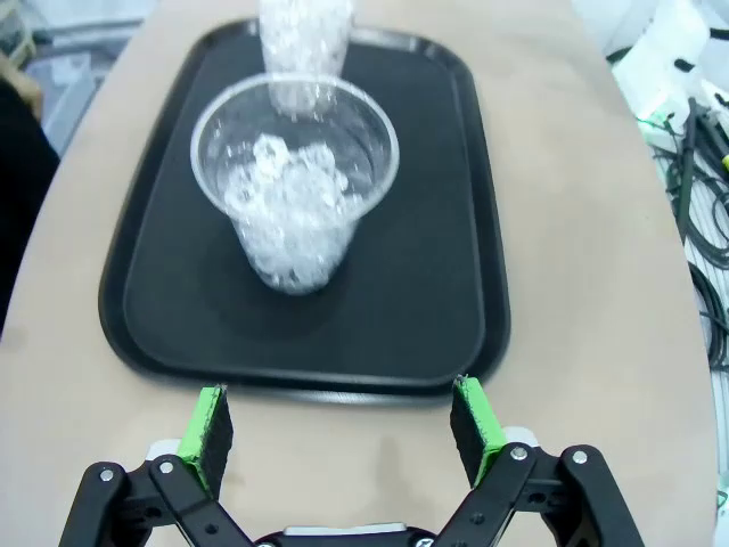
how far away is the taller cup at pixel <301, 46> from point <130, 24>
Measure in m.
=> Straight line: 1.940 m.
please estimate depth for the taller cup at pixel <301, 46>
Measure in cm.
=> It's 24.4 cm away.
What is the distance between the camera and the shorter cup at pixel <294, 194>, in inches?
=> Close to 8.2 in.
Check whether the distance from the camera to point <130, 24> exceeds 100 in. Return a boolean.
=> false
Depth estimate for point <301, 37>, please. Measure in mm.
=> 236 mm or so.
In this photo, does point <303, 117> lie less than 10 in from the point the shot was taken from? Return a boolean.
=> true
